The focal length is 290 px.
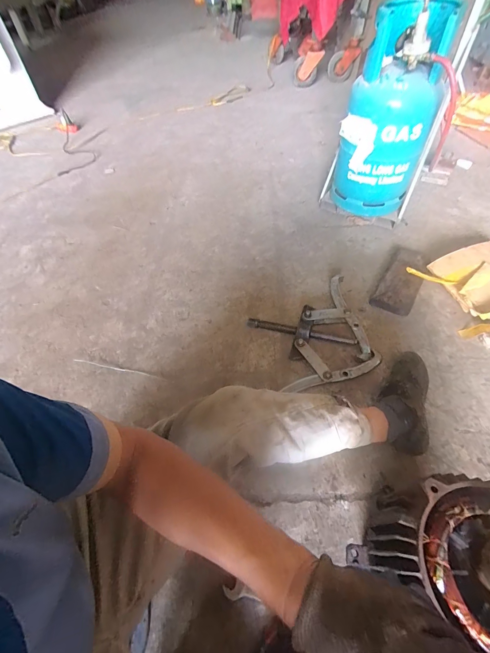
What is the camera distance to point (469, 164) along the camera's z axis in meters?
1.45

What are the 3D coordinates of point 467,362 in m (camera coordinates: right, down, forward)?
(0.630, 0.101, 0.828)

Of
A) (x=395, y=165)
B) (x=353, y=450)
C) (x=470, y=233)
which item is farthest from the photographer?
(x=470, y=233)

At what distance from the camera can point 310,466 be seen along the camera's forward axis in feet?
2.25

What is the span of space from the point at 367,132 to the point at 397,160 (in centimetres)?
14.5

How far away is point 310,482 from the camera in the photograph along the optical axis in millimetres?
662

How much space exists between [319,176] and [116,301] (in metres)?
1.10

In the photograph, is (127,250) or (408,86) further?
(127,250)

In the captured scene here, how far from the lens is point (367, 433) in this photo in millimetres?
624

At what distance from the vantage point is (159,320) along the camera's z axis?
3.234ft

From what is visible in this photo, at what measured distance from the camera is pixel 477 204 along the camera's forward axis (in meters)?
1.28

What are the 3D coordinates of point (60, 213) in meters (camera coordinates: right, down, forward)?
(-0.924, -0.567, 1.464)

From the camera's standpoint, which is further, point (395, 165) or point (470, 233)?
point (470, 233)

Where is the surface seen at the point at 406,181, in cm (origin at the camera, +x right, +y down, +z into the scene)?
(59.1, -53.1, 107.4)

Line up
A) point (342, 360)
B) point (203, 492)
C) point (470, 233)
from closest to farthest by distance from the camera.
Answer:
point (203, 492), point (342, 360), point (470, 233)

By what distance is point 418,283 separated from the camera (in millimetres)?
972

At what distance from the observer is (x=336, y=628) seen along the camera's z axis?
0.709 feet

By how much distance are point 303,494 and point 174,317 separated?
25.63 inches

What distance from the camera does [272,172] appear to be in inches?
61.21

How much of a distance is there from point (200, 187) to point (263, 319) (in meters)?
0.97

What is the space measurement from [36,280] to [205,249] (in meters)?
0.69

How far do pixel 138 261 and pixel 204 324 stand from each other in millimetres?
453
